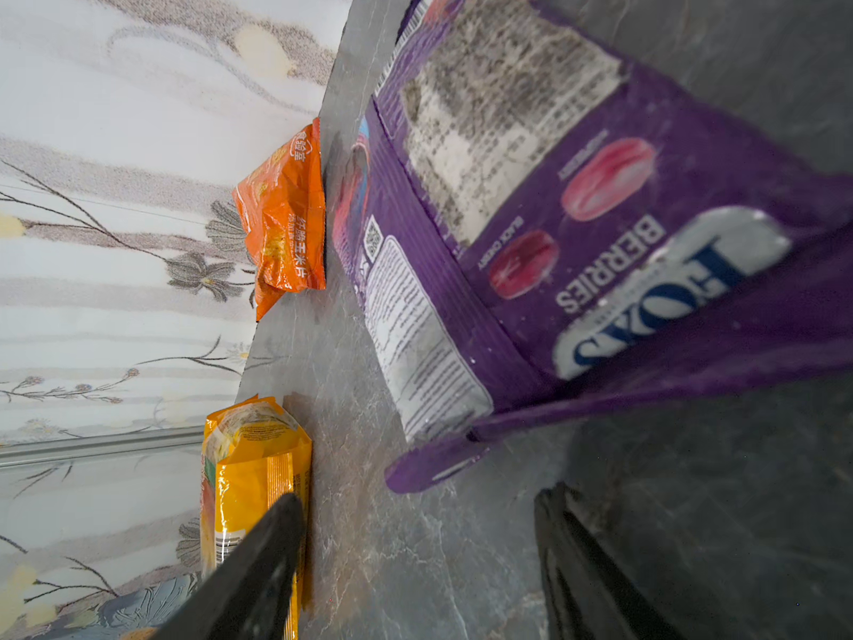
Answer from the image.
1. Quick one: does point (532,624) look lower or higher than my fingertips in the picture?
Lower.
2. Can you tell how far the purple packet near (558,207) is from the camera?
8 centimeters.
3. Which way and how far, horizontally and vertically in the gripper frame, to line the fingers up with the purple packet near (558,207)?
3 centimeters to the right, then 7 centimeters up.
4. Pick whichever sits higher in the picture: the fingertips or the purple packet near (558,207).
The purple packet near (558,207).
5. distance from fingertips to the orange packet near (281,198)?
26 centimeters.
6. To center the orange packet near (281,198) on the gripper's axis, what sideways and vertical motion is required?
10 centimeters to the left, then 3 centimeters up.
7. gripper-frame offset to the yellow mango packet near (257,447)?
12 centimeters to the left, then 12 centimeters down, then 14 centimeters forward.
